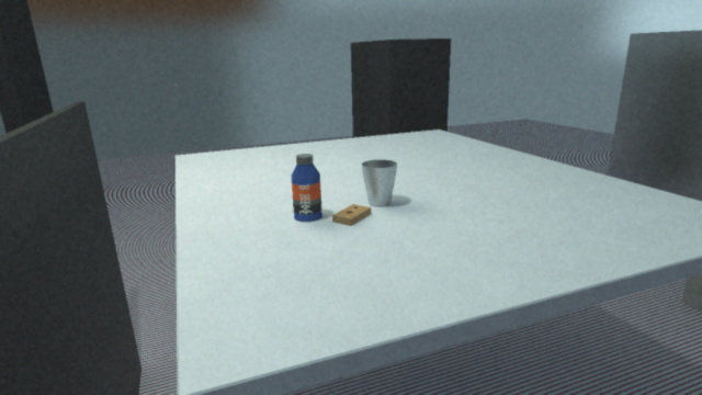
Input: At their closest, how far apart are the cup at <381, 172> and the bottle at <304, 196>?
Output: 9cm
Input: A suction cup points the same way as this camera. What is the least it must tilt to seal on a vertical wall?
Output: 18°
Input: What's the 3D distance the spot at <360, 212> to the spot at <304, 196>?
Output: 10cm
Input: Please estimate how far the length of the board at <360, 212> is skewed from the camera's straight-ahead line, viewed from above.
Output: 34°
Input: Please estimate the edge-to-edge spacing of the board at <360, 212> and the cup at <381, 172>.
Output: 3cm
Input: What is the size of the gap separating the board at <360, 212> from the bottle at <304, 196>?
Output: 3cm
